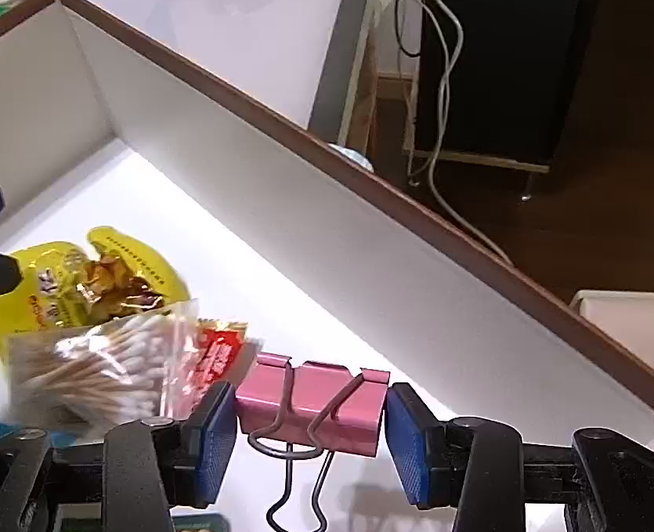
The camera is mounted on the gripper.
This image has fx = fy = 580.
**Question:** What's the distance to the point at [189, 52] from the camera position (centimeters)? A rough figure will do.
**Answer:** 42 cm

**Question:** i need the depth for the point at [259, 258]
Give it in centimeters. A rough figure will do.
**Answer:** 30 cm

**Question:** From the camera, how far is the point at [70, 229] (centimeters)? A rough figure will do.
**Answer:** 32 cm

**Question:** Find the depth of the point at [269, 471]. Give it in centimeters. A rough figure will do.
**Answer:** 24 cm

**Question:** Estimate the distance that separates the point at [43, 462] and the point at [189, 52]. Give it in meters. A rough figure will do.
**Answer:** 0.40 m

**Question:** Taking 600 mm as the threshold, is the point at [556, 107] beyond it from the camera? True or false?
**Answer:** True

